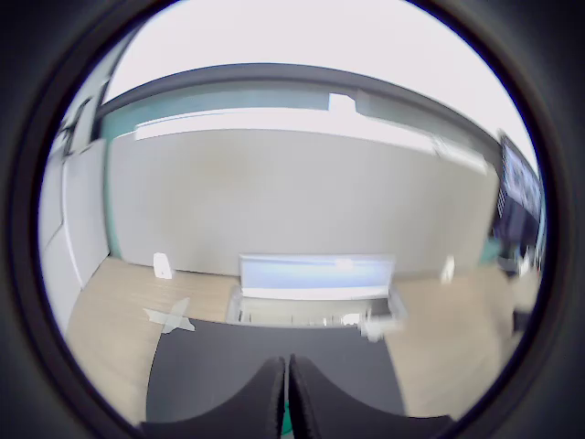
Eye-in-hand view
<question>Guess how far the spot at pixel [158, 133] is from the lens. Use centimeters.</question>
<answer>38.9 centimeters</answer>
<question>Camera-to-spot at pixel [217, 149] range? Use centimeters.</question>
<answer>41.2 centimeters</answer>
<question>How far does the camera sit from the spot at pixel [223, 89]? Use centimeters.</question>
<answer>40.3 centimeters</answer>
